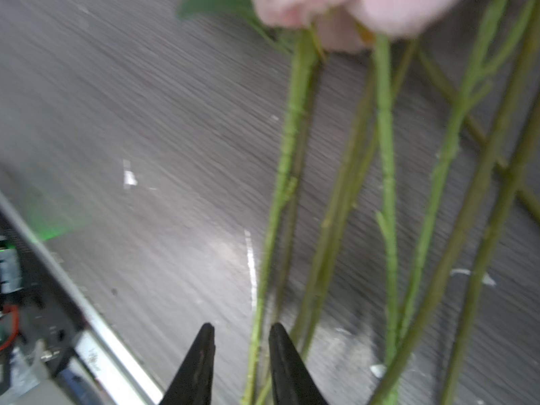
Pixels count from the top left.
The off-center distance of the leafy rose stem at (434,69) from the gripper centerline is 3.5 inches to the right.
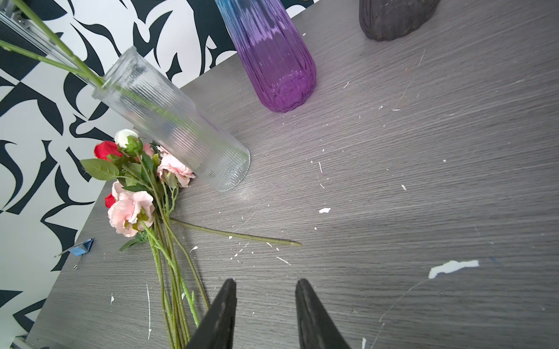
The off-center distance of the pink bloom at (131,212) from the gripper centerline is 9.0 inches to the left.
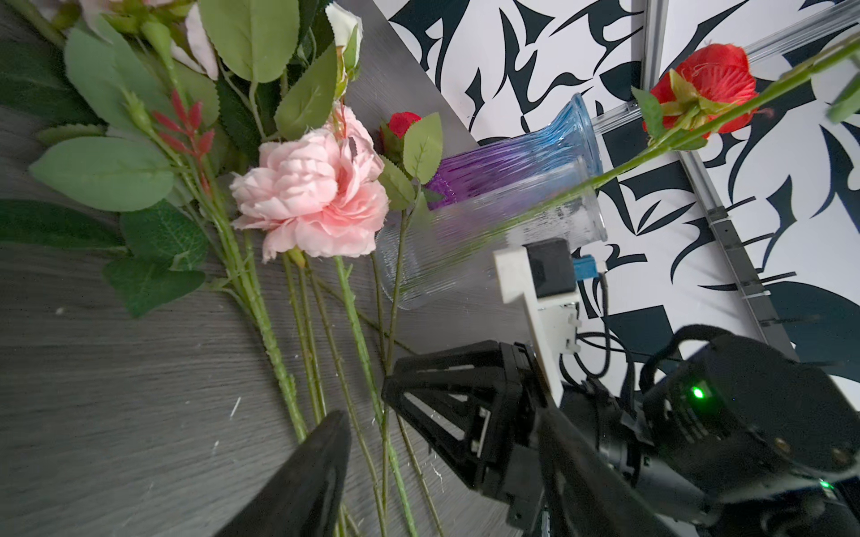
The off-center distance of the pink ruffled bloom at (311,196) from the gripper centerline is 2.2 inches to the left.
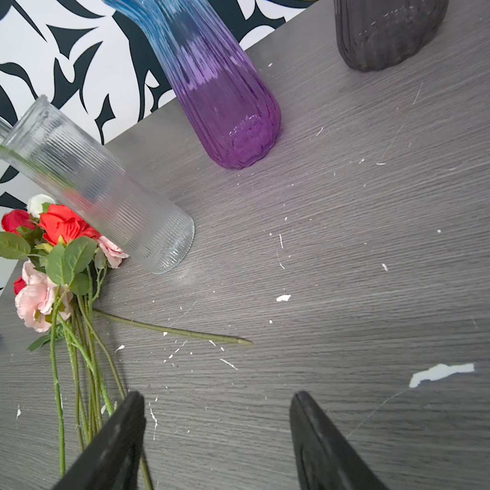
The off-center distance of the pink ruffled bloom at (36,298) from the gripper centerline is 9.4 inches to the left.
